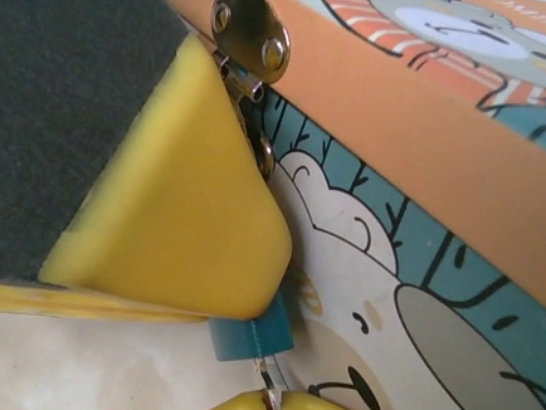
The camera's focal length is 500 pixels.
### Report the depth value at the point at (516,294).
0.054 metres.

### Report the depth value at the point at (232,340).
0.086 metres.

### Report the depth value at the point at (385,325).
0.073 metres.

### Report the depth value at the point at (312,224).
0.082 metres.

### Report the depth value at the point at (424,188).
0.061 metres.

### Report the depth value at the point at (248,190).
0.070 metres.

